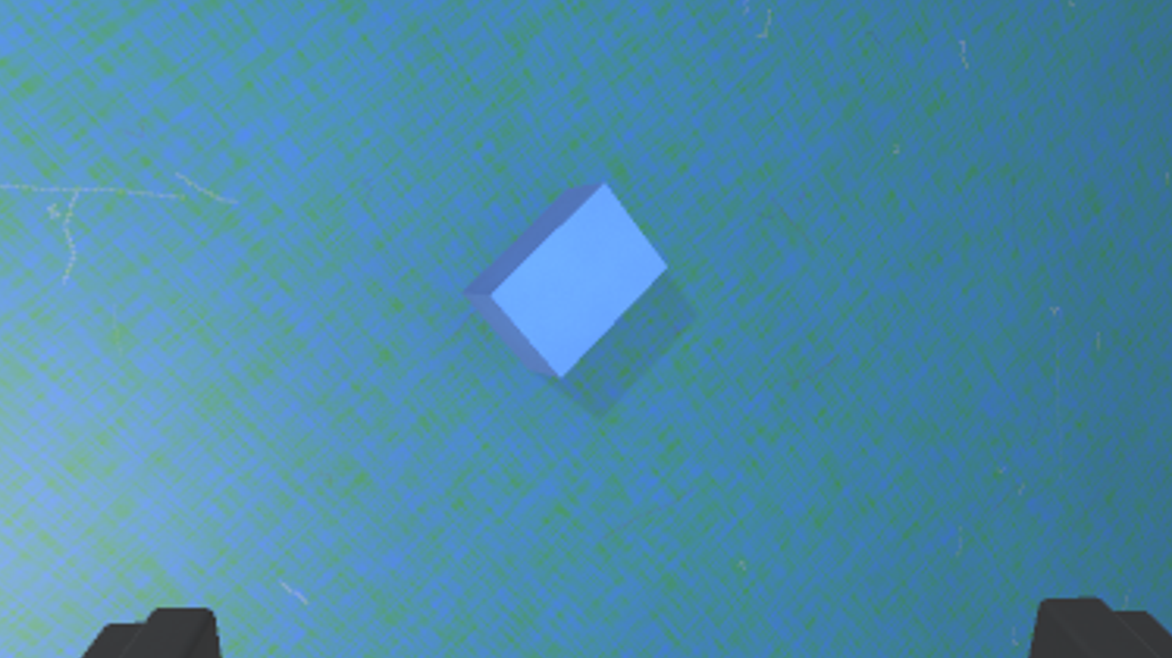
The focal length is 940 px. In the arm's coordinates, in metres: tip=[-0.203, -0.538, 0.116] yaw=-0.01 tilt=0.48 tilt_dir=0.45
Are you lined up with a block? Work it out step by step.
Block: pixel (565, 280)
Where the gripper would land: (336, 430)
Gap right in the picture: about 0.057 m
Gap up in the picture: about 0.039 m
Picture right, in the arm's axes = (cos(yaw), sin(yaw)) = (cos(-0.01), sin(-0.01)) = (1.000, -0.010)
Picture up, in the arm's axes = (-sin(yaw), cos(yaw)) = (0.010, 1.000)
Move = gap right * picture right + gap up * picture up = 0.057 * (1.000, -0.010) + 0.039 * (0.010, 1.000) = (0.057, 0.038) m
Target = tip + move = (-0.203, -0.538) + (0.057, 0.038) = (-0.146, -0.500) m
Length of the move = sqrt(0.057^2 + 0.038^2) = 0.069 m
Lined up (within 0.02 m)? 0.069 >= 0.02, so no
